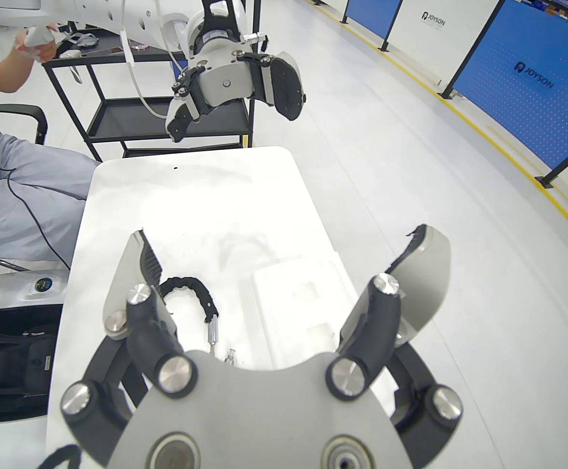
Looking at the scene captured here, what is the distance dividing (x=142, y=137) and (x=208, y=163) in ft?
1.872

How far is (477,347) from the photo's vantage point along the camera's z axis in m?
1.106

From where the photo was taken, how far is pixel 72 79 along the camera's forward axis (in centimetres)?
175.6

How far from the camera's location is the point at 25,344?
0.609m

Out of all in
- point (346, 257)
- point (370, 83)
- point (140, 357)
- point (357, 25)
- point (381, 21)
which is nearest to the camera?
point (140, 357)

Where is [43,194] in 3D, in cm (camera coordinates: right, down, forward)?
(-72.8, -11.8, 60.9)

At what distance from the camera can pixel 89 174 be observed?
69.6cm

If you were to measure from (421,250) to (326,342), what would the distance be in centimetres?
41.0

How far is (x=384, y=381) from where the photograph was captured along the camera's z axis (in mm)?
419

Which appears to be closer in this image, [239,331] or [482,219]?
[239,331]

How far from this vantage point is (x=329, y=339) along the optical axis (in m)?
0.450

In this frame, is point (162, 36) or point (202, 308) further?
point (202, 308)

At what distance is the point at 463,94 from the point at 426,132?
90.8 centimetres

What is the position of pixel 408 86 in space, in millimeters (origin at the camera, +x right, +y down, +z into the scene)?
(1451, -1728, 2548)

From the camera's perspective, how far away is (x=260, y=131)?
171.4cm

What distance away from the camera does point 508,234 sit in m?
1.529

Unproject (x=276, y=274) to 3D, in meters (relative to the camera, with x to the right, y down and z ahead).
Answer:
(-0.020, 0.083, 0.488)

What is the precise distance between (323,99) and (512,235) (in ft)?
6.051

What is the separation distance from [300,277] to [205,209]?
30.2cm

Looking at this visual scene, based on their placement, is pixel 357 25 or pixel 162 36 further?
pixel 357 25

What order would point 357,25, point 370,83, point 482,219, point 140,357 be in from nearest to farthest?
point 140,357, point 482,219, point 370,83, point 357,25

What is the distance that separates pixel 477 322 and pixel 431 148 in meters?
1.419

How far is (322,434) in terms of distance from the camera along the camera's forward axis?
0.053m
